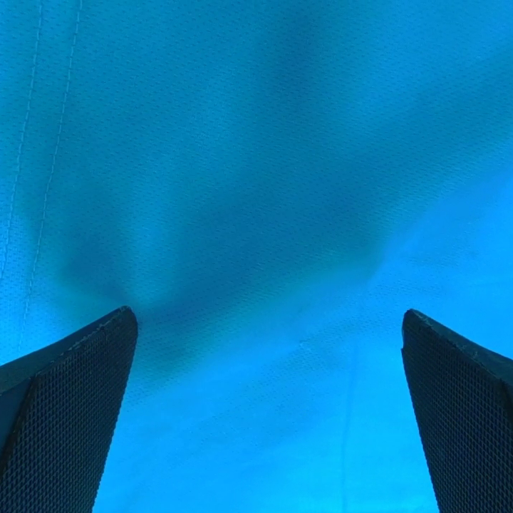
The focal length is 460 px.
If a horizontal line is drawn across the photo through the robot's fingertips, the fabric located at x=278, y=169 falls above it.
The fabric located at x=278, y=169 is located 4.8 centimeters from the end effector's fingertips.
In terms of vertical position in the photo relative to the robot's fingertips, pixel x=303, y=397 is further down.
